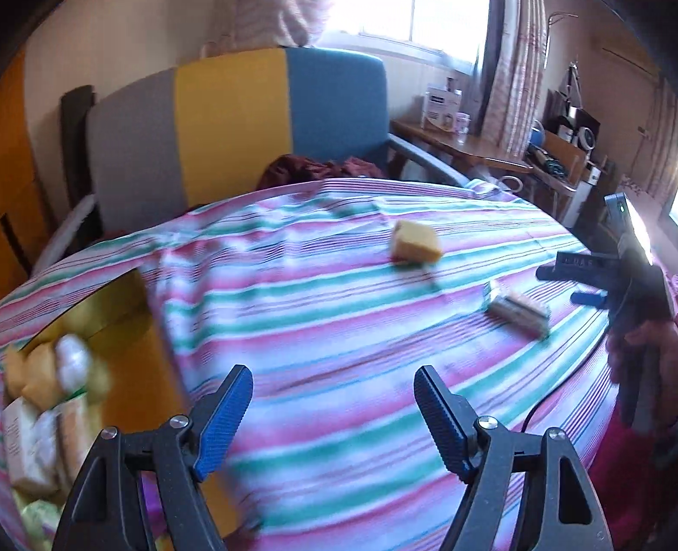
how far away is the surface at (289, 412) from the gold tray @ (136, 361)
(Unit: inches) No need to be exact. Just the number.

7

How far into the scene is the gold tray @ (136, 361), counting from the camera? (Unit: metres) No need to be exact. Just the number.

0.20

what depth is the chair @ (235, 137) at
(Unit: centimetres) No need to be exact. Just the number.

73

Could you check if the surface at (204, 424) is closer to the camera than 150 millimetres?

yes

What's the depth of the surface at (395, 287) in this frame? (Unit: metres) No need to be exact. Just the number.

0.31

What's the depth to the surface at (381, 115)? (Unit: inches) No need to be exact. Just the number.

33

